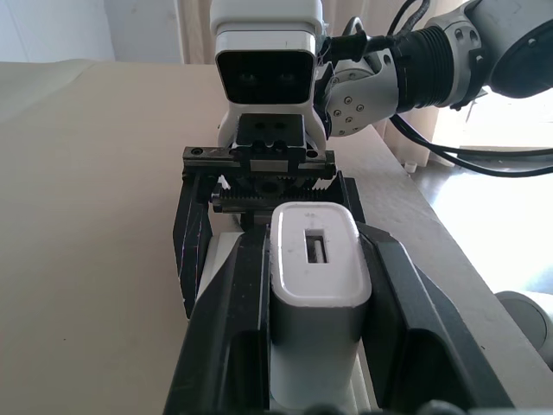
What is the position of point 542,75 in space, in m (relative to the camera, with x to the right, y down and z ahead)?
(0.180, -0.090, 0.228)

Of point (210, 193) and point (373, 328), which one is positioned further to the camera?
point (210, 193)

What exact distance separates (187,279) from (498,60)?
24.2 centimetres

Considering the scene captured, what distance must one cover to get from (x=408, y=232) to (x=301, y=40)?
0.16m

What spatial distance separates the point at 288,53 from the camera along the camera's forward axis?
0.13m

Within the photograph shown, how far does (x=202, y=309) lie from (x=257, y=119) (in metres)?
0.13

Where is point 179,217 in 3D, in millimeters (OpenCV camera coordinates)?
(-49, 4, 171)

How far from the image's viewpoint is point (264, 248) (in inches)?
3.09

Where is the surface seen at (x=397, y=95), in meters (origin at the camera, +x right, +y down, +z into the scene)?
(0.090, -0.084, 0.250)

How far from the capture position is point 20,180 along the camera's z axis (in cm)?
28.0

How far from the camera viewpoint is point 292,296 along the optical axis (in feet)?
0.23

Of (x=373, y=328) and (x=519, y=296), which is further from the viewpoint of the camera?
(x=519, y=296)

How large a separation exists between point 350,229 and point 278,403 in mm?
51

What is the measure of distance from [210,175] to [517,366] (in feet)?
0.58

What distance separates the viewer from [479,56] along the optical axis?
0.757 feet

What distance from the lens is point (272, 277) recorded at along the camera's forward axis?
2.93 inches

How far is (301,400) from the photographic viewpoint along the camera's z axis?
89mm

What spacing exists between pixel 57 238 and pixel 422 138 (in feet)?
1.00

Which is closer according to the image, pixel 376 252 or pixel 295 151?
pixel 376 252

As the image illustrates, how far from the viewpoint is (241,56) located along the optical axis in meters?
0.14

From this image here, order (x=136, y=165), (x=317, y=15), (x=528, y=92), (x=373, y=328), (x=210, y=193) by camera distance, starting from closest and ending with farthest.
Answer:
(x=373, y=328), (x=317, y=15), (x=210, y=193), (x=528, y=92), (x=136, y=165)

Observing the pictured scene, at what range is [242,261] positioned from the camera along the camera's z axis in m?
0.07

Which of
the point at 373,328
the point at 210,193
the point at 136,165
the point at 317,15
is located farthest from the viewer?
the point at 136,165
